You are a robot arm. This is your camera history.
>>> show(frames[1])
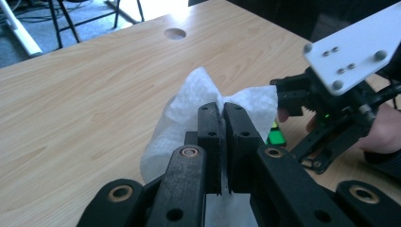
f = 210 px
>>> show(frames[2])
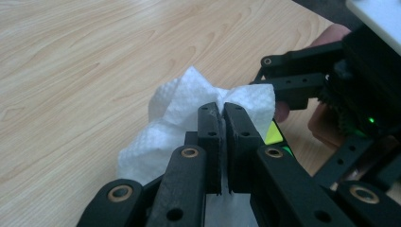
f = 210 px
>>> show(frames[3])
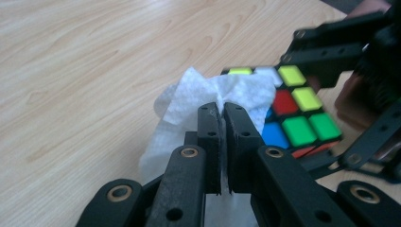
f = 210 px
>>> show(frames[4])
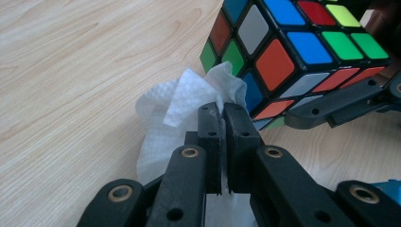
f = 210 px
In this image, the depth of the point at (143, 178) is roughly 4.9in.
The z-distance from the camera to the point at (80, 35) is 8.7in.
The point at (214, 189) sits 3.1in from the camera.
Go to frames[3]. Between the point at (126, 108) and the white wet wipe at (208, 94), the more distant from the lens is the point at (126, 108).
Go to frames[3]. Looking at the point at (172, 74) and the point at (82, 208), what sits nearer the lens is the point at (82, 208).
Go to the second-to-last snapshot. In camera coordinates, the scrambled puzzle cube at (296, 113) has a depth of 4.5in.
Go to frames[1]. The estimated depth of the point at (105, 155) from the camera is 10.3in.
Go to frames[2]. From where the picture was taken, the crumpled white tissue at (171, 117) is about 4.2in away.
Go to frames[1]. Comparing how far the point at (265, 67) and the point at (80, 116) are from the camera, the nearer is the point at (80, 116).
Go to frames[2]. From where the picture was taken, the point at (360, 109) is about 4.6in away.
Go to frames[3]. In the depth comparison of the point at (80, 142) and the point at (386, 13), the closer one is the point at (386, 13).
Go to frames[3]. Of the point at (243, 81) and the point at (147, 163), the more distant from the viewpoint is the point at (147, 163).
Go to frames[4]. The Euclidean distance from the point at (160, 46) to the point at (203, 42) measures 2.1in.
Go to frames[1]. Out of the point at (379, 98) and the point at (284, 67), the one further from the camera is the point at (284, 67).
